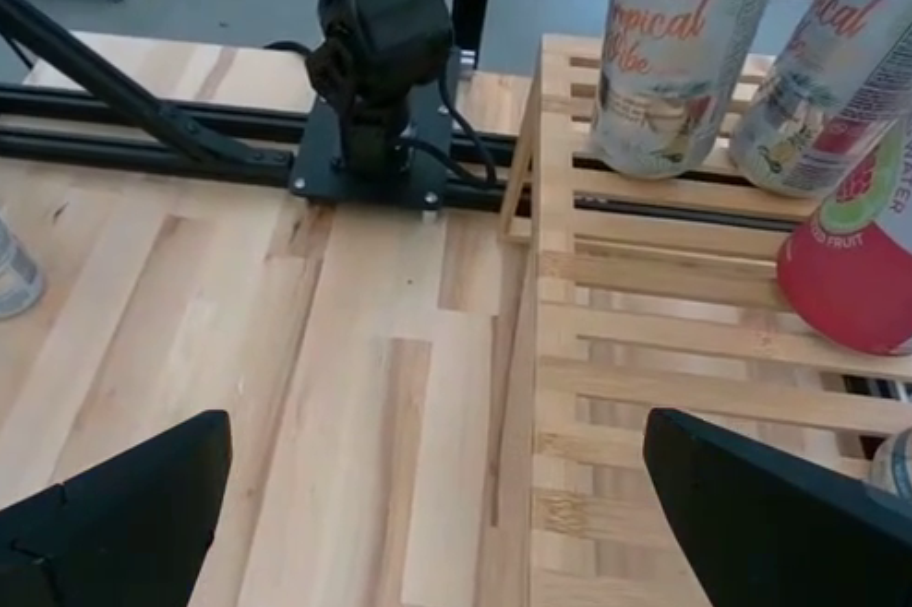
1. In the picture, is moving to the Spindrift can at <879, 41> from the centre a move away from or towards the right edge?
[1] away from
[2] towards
2
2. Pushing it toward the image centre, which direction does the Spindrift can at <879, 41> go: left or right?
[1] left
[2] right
1
